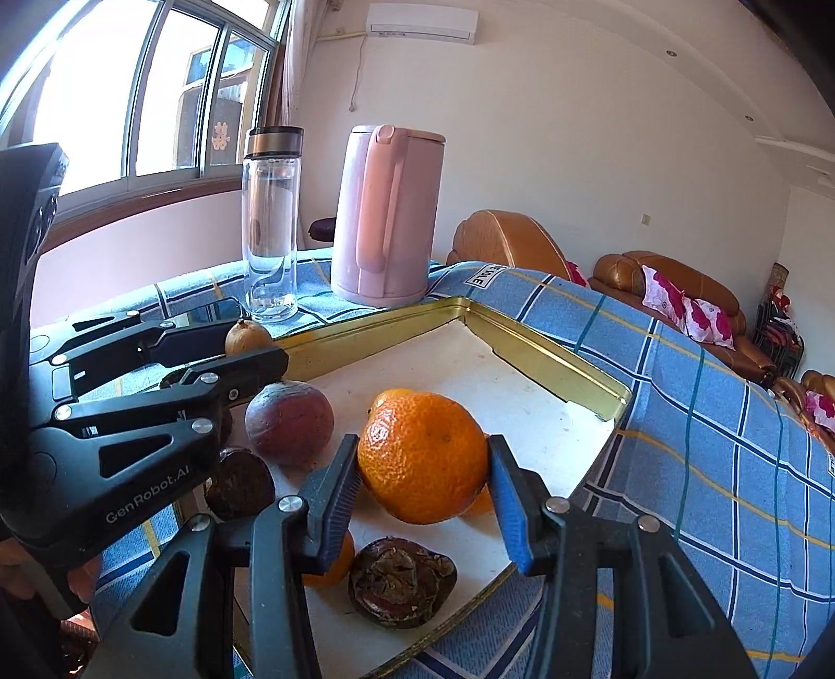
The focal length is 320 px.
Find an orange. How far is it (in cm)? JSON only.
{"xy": [421, 453], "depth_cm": 9.5}
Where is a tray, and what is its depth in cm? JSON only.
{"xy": [332, 356], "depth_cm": 24.8}
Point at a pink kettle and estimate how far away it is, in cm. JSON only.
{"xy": [390, 189], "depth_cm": 28.5}
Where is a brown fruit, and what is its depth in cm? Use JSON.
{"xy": [288, 420], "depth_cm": 15.2}
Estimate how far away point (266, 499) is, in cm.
13.4
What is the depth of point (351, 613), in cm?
10.6
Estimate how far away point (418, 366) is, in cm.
27.6
